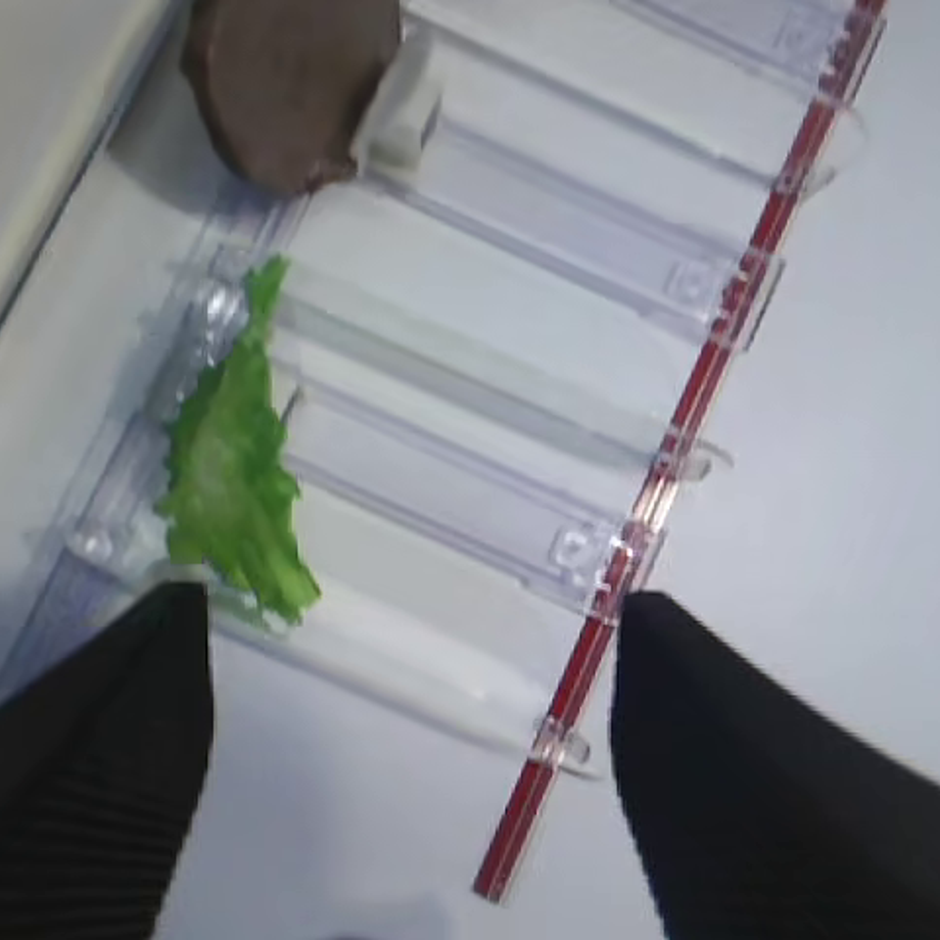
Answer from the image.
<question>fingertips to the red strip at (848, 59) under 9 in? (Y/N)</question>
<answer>N.</answer>
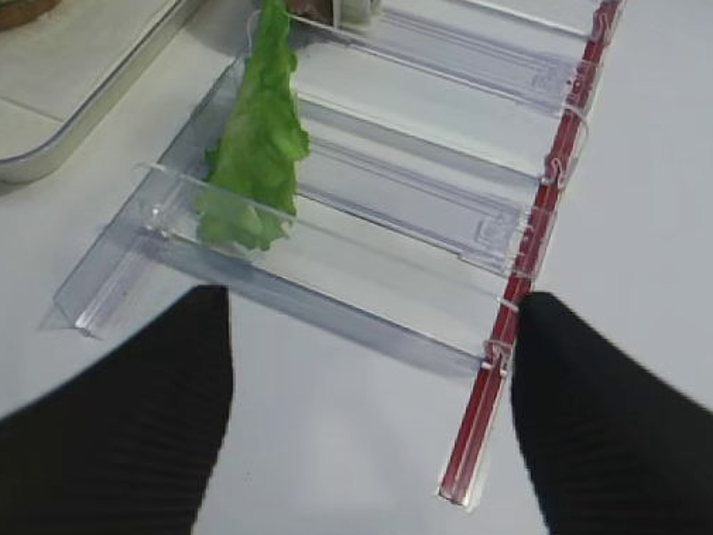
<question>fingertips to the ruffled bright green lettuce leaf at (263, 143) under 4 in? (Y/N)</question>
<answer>N.</answer>
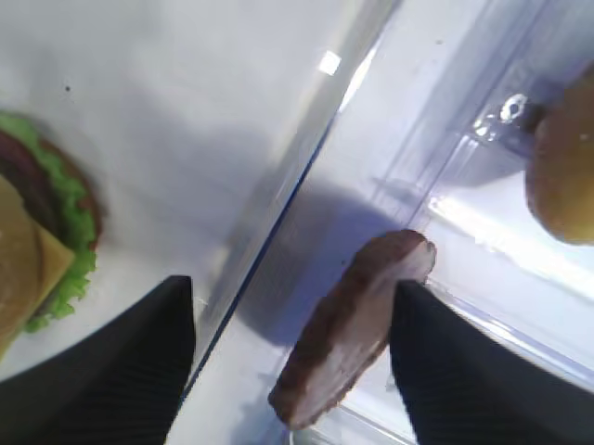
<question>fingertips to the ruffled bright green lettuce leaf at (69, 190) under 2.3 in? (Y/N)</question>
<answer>N.</answer>
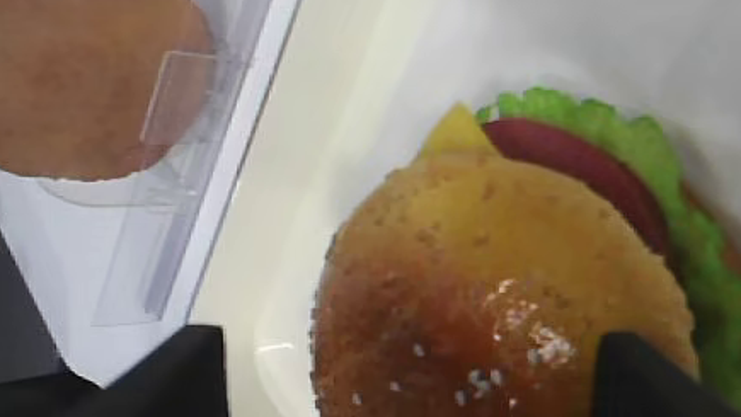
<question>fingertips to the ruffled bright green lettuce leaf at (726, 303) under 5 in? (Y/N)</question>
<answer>Y.</answer>
